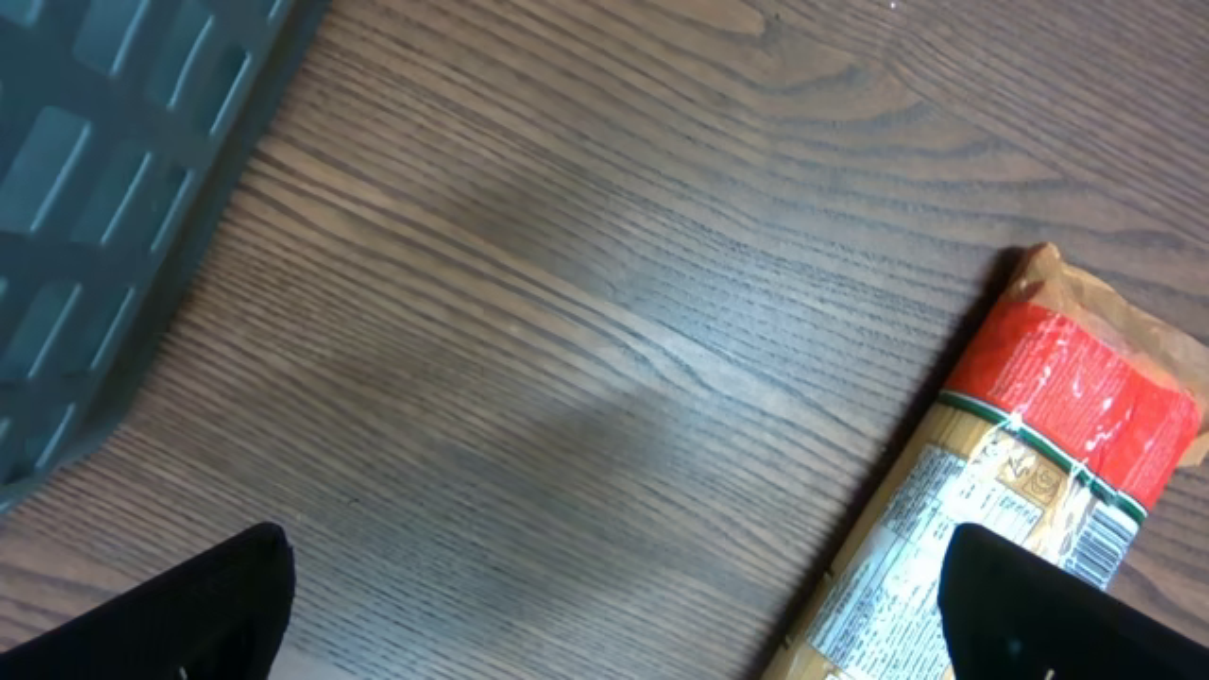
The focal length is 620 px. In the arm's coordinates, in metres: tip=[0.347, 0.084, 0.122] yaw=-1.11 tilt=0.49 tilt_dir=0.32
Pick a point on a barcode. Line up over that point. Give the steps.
Barcode: at (1109, 529)
Going straight down, the gripper lands at: (577, 442)
Offset right in the image ~ 0.181 m
Offset up in the image ~ -0.026 m
Image right, in the arm's axes = (cos(yaw), sin(yaw)) = (cos(-1.11), sin(-1.11)) = (0.445, -0.896)
Image up, in the arm's axes = (-sin(yaw), cos(yaw)) = (0.896, 0.445)
Move = offset right * image right + offset up * image up = 0.181 * (0.445, -0.896) + (-0.026) * (0.896, 0.445) = (0.057, -0.174) m
New position = tip + move = (0.347, 0.084) + (0.057, -0.174) = (0.404, -0.090) m
Distance to move = sqrt(0.057**2 + (-0.174)**2) = 0.183 m
Lined up to begin with (within 0.02 m)? 0.183 >= 0.02, so no
